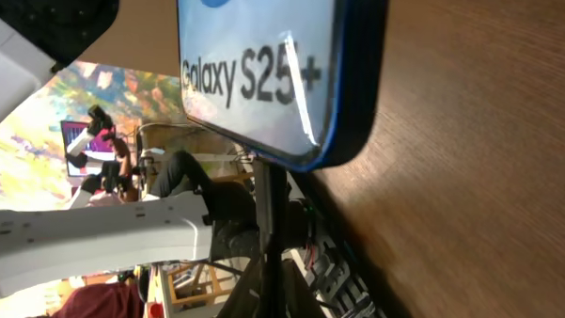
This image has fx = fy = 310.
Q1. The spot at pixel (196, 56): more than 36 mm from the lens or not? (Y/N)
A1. Y

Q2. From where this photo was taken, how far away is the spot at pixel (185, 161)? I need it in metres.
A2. I'd estimate 1.704 m.

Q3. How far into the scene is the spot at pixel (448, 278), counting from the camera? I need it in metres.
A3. 0.273 m.

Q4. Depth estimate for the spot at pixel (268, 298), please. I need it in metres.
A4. Close to 0.074 m.

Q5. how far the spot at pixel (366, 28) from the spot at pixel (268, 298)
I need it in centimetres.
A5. They're about 6.4 cm apart.

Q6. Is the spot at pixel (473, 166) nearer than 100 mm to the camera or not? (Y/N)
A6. N

